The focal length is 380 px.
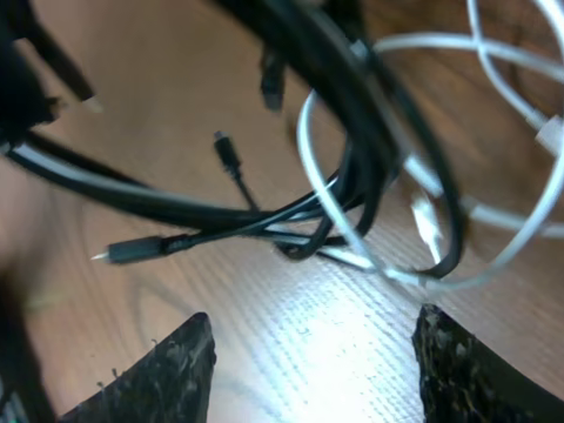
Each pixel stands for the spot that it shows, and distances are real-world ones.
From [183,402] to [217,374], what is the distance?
7.69 inches

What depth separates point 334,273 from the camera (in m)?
0.217

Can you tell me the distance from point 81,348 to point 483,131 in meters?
0.360

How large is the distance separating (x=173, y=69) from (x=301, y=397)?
257 mm

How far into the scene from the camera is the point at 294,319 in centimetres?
22.9

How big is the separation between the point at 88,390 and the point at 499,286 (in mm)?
336

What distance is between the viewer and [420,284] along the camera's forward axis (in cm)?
18.9

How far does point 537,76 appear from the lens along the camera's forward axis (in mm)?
168

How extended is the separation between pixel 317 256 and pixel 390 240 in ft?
0.148

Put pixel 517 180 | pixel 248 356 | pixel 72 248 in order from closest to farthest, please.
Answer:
pixel 517 180 < pixel 248 356 < pixel 72 248

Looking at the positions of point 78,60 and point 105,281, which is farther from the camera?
point 78,60

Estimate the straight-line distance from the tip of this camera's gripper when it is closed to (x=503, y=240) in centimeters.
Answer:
12.5

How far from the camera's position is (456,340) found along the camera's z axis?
7.4 centimetres

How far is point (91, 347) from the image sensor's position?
33.9 centimetres

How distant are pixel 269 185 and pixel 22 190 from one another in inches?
13.04

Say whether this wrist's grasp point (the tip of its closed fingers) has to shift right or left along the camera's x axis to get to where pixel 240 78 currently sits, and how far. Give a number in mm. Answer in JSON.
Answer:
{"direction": "left", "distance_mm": 34}

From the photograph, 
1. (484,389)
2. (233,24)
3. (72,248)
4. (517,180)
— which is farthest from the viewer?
(72,248)

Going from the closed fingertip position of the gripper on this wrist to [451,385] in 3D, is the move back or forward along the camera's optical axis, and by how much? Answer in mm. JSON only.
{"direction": "back", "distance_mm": 18}

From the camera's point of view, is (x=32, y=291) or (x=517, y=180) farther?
(x=32, y=291)

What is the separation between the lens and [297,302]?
0.750 feet

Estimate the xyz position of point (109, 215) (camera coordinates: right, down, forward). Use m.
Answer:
(-0.149, 0.004, 0.339)

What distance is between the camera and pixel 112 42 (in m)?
0.358

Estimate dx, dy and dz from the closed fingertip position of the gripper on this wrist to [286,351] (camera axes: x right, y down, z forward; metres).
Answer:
(-0.003, 0.050, 0.136)

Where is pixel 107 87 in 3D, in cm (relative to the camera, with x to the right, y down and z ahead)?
(-15.9, -11.4, 35.7)

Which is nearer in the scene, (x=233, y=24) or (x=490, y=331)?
(x=490, y=331)

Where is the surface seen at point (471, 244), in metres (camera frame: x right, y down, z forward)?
(0.091, 0.016, 0.178)

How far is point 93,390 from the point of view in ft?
1.092
